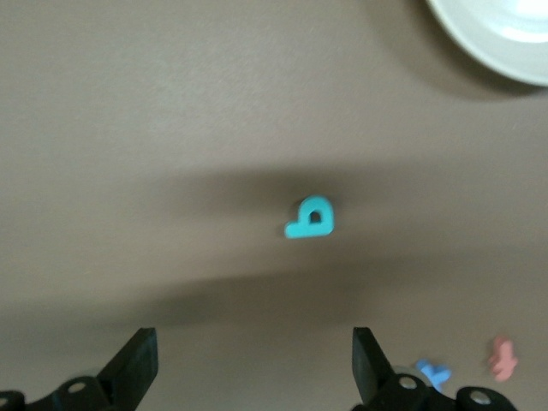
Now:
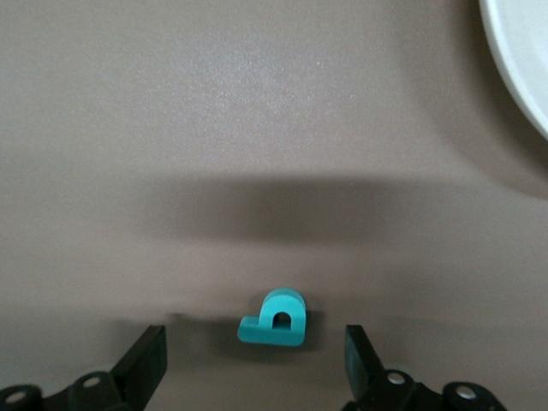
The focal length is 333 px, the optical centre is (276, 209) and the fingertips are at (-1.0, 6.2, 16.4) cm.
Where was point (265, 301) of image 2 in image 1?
[301, 206]
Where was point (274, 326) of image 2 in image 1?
[310, 222]
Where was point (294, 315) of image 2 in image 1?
[323, 211]
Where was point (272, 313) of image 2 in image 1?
[308, 212]
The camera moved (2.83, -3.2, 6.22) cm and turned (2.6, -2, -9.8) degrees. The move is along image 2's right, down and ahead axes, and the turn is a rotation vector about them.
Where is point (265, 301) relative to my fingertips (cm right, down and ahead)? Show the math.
Same point in image 1: (301, 206)
Lens distortion: small
Without the rotation = (301, 206) rotated by (-2.6, 2, 9.8) degrees = (312, 226)
Shift in y = 226 - 301 = -75 px
Pixels from centre = 226 - 209 = 17 px
Depth = (focal length * move down - pixels from centre * move ahead) / shift = (333 * (-3.2) - 17 * 6.22) / (-75) = (-1065.6 - 105.74) / (-75) = -1171.34 / (-75) = 15.6 cm
Right of the camera = (x - centre x) * depth / focal length = (265 - 276) * 15.6 / 333 = -0.5 cm
Down from the camera = (y - centre y) * depth / focal length = (301 - 209) * 15.6 / 333 = 4.3 cm
Offset = (right, down, depth) - fingertips = (-0.5, 4.3, 15.6) - (-1.0, 6.2, 16.4) = (0.5, -1.9, -0.8) cm
Between the fingers? no
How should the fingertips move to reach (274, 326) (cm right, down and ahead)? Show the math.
Same point in image 1: (310, 222)
Lens distortion: small
Without the rotation = (310, 222) rotated by (-2.6, 2, 9.8) degrees = (318, 244)
Shift in y = 244 - 326 = -82 px
Pixels from centre = 244 - 209 = 35 px
Depth = (focal length * move down - pixels from centre * move ahead) / shift = (333 * (-3.2) - 35 * 6.22) / (-82) = (-1065.6 - 217.7) / (-82) = -1283.3 / (-82) = 15.6 cm
Right of the camera = (x - centre x) * depth / focal length = (274 - 276) * 15.6 / 333 = -0.1 cm
Down from the camera = (y - centre y) * depth / focal length = (326 - 209) * 15.6 / 333 = 5.5 cm
Offset = (right, down, depth) - fingertips = (-0.1, 5.5, 15.6) - (-1.0, 6.2, 16.4) = (0.9, -0.7, -0.8) cm
Between the fingers? yes
